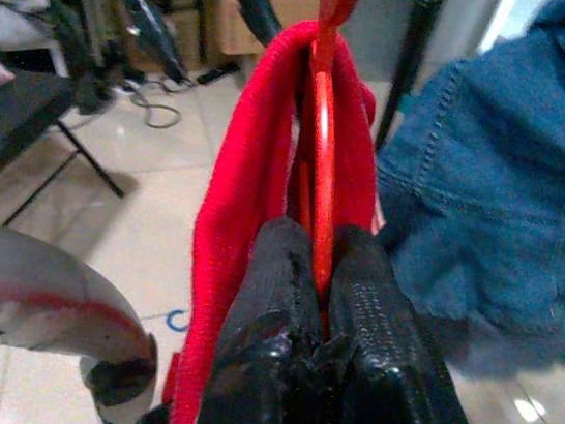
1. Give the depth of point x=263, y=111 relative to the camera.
10.2 centimetres
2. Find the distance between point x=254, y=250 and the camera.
8.2 centimetres
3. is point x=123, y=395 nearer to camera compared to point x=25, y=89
yes
